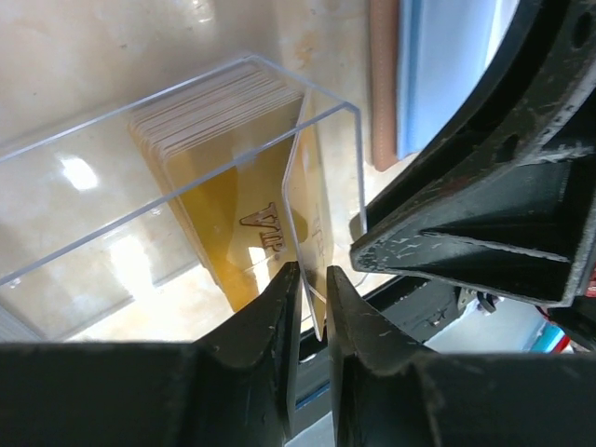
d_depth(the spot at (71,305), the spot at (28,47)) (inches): 2.3
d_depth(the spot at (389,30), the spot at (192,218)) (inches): 1.8
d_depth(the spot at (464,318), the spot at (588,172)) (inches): 15.9
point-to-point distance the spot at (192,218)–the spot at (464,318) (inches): 18.3
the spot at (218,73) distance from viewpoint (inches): 6.3
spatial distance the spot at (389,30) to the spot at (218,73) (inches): 3.4
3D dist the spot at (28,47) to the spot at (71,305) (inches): 4.4
